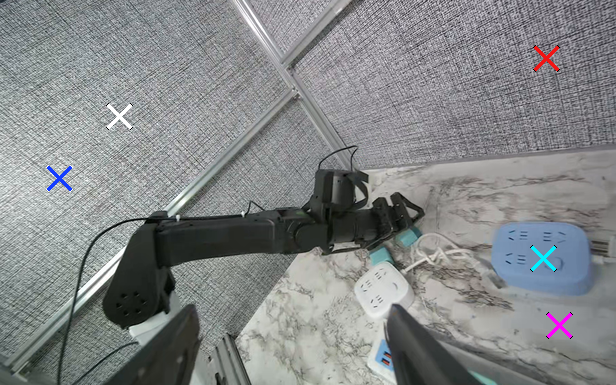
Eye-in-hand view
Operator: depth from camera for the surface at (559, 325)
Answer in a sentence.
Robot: Seen from the camera, the surface at (559, 325) lies at a depth of 314 mm.
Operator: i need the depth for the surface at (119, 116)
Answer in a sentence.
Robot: Seen from the camera, the surface at (119, 116) lies at a depth of 596 mm.
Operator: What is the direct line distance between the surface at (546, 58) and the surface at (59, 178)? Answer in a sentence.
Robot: The direct distance between the surface at (546, 58) and the surface at (59, 178) works out to 1046 mm.
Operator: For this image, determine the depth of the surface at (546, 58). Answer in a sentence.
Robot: The camera depth at the surface at (546, 58) is 398 mm.
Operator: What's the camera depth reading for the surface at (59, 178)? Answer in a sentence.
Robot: The surface at (59, 178) appears at a camera distance of 537 mm.
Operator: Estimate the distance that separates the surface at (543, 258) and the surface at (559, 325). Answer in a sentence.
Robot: Going straight from the surface at (543, 258) to the surface at (559, 325) covers 79 mm.
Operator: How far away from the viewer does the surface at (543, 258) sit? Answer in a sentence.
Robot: The surface at (543, 258) has a depth from the camera of 346 mm.
